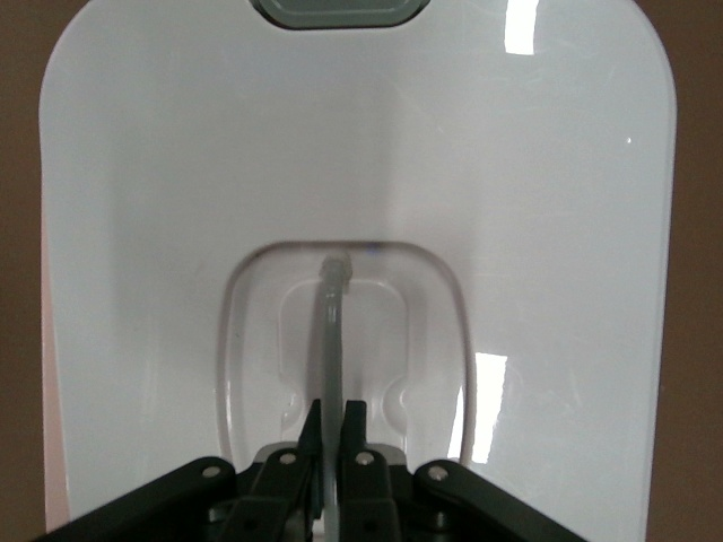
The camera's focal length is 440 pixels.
Input: I want to know how far the surface at (550, 312) is from the camera. Measure in metres. Return JSON.
Output: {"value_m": 0.155}
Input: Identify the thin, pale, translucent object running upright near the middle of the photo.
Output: It is a slender rod or handle made of a see-through material.
Input: Tell me the distance from the viewpoint to the surface at (316, 359). Measure in metres. Return JSON.
Output: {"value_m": 0.164}
Input: Say whether the spot at (333, 340) is located less than 0.07 meters from the camera that shot this. Return JSON.
Output: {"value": false}
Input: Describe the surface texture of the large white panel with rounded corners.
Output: It is smooth and glossy, with bright reflections and some faint scratches.
Input: From where this photo was taken, how far away is the surface at (234, 146) (metres)? Return JSON.
Output: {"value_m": 0.156}
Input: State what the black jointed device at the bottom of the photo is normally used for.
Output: It is normally used for gripping and holding objects.
